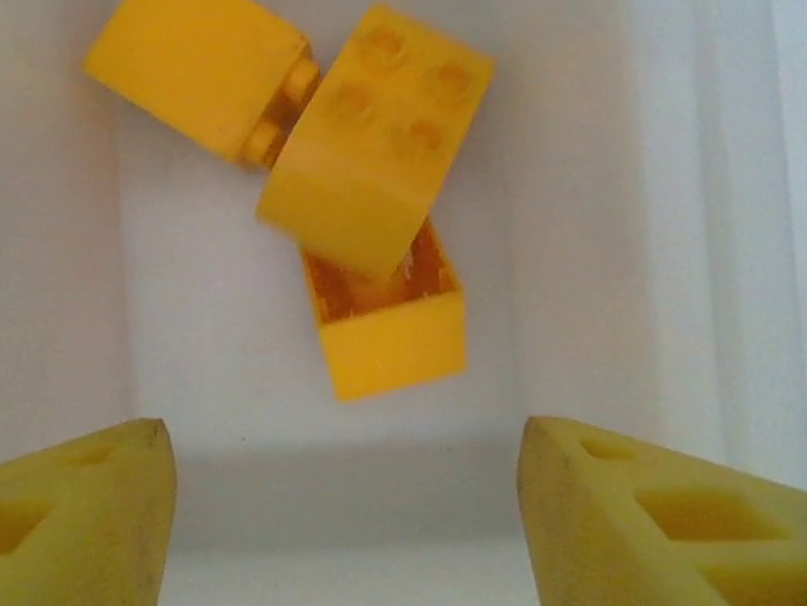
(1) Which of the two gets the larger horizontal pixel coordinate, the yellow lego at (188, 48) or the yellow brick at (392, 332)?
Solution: the yellow brick
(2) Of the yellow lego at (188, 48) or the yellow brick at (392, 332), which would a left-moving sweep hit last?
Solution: the yellow lego
